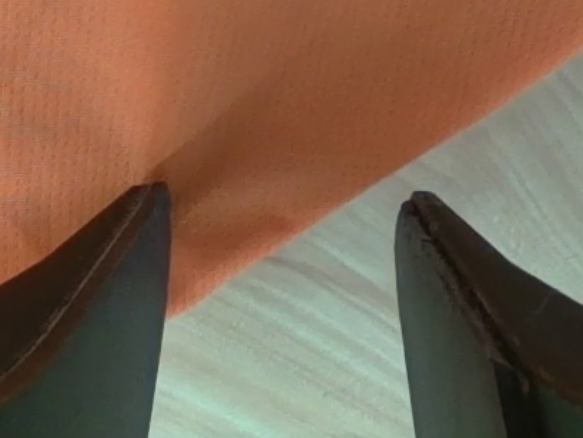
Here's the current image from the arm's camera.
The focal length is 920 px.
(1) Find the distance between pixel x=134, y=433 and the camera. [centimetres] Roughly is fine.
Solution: Approx. 12 centimeters
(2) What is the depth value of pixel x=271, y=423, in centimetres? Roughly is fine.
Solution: Approx. 21 centimeters
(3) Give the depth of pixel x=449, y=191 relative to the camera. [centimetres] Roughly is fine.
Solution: Approx. 17 centimeters
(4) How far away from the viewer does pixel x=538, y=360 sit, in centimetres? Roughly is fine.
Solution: Approx. 8 centimeters
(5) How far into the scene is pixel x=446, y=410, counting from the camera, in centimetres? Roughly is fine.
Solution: Approx. 10 centimeters
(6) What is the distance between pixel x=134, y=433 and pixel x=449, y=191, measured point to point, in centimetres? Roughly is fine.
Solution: Approx. 8 centimeters
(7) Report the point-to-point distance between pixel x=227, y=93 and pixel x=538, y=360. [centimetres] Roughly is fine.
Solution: Approx. 8 centimeters
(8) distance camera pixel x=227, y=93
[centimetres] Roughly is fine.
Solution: Approx. 14 centimeters
